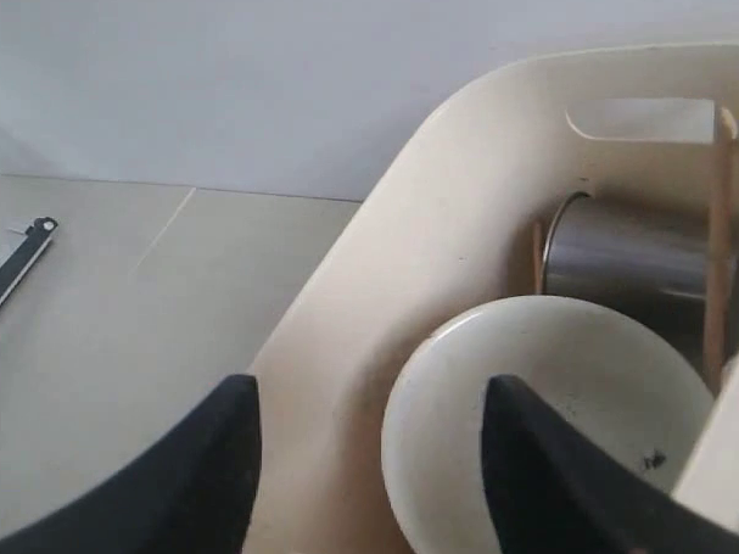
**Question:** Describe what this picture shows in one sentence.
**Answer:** A pale basket holding a whitish bowl, a shiny metal cup-like container and thin brown sticks sits on a light surface, with two dark gripper fingers in the foreground.

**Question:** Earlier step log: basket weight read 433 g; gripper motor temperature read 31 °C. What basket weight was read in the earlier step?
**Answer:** The basket weight was read as 433 g.

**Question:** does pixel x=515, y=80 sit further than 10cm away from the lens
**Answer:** yes

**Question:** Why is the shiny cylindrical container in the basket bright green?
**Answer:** It isn't green; the cylindrical container is silvery metal.

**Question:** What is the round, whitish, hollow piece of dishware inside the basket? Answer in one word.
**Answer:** Bowl

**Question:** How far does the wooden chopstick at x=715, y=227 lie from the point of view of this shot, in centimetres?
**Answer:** 27.0

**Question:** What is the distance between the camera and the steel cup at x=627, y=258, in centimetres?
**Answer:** 28.6

